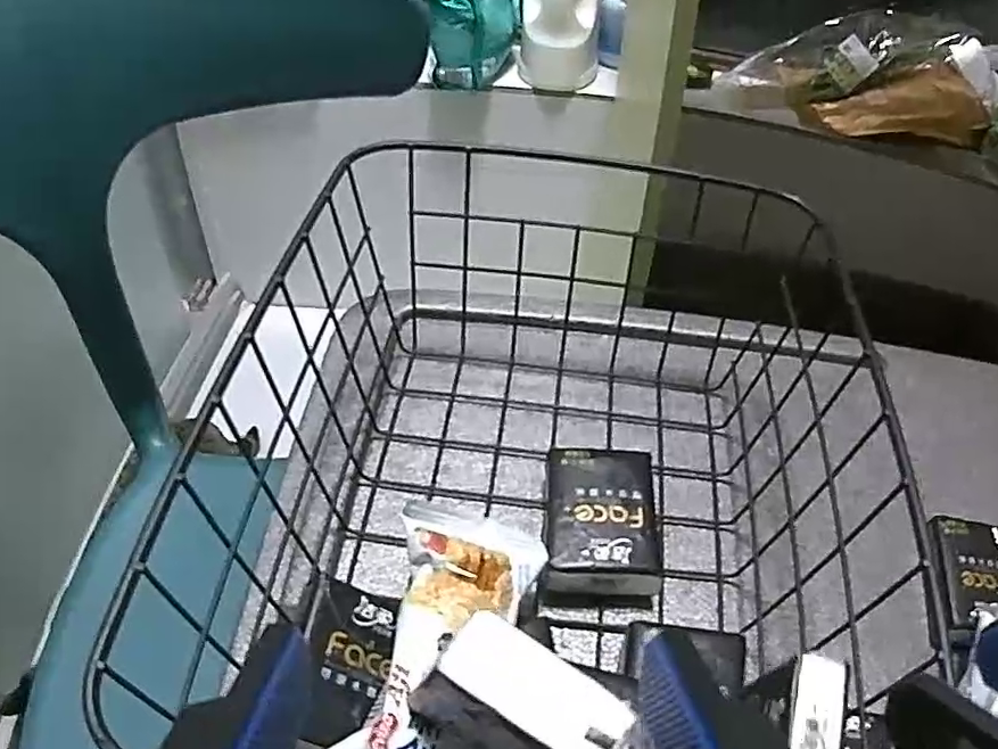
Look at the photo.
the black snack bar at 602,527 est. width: 1.8 in
